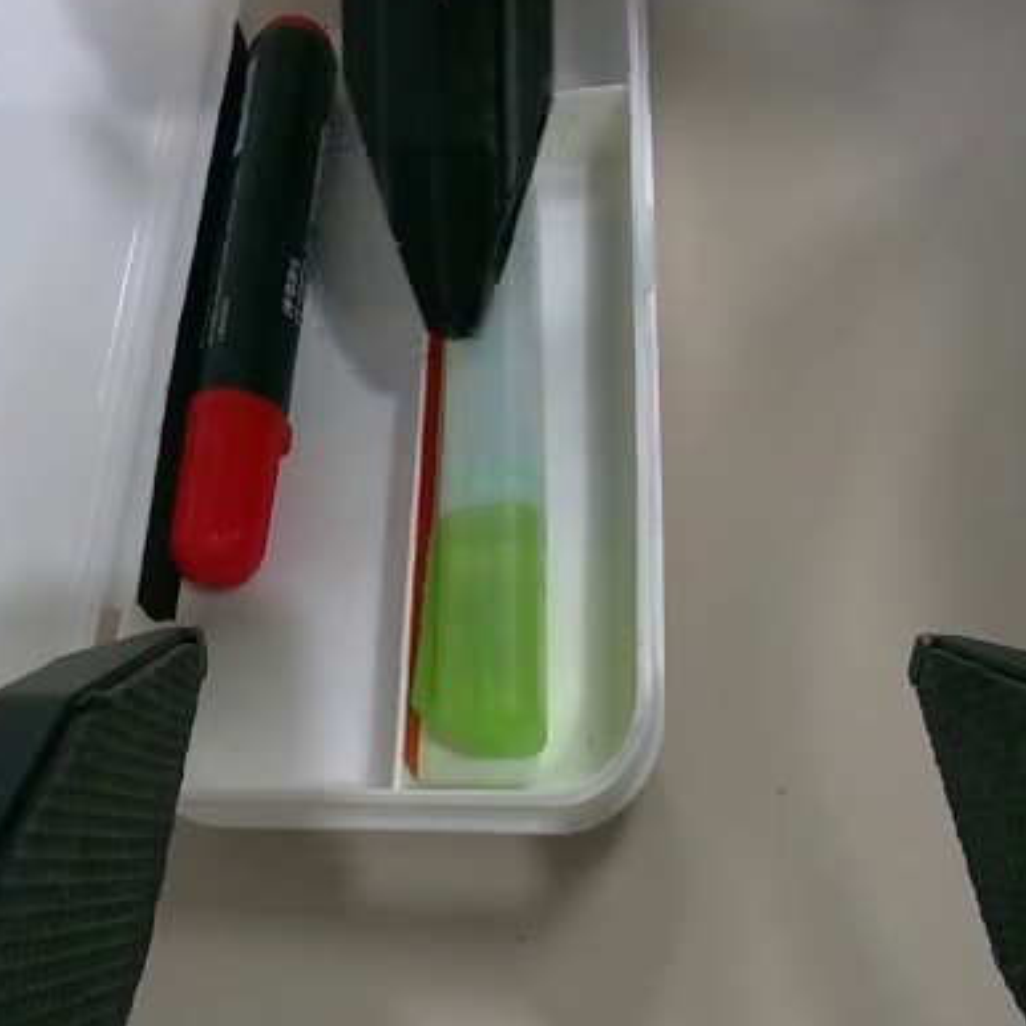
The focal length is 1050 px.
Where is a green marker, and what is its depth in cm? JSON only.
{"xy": [490, 591], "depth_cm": 15.0}
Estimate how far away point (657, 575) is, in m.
0.157
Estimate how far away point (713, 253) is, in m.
0.193
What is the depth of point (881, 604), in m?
0.165
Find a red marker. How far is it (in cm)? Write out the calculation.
Location: (251, 293)
Endpoints: (213, 296), (302, 312)
Size in the image = √((302 - 213)² + (312 - 296)²) = 90 px
Real size ≈ 1.4 cm
Depth = focal length × real size / size in the image = 1050 × 1.4 / 90 = 16.3 cm
